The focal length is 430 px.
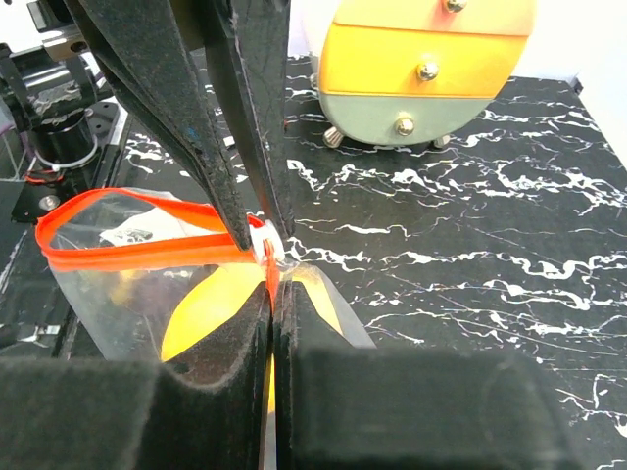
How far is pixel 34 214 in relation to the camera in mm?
433

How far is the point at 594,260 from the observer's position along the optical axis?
0.519m

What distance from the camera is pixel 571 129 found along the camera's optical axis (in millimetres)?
674

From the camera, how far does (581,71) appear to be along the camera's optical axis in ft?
2.533

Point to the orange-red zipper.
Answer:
[139, 255]

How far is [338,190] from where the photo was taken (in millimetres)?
524

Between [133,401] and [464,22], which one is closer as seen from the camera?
[133,401]

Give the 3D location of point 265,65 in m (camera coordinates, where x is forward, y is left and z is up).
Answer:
(0.114, 0.013, 0.046)

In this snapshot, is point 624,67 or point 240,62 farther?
point 624,67

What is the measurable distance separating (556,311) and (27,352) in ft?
1.723

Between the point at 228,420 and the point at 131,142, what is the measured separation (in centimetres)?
52.5

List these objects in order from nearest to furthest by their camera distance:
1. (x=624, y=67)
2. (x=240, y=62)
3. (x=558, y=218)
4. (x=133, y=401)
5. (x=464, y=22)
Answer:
(x=133, y=401) < (x=240, y=62) < (x=464, y=22) < (x=558, y=218) < (x=624, y=67)

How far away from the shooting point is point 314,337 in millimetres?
90

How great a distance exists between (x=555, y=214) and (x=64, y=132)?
0.590 metres

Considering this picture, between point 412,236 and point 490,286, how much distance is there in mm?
100

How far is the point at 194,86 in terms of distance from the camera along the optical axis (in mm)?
109

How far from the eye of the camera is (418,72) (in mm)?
461

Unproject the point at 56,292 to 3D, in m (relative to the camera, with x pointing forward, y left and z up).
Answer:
(0.393, 0.244, -0.054)
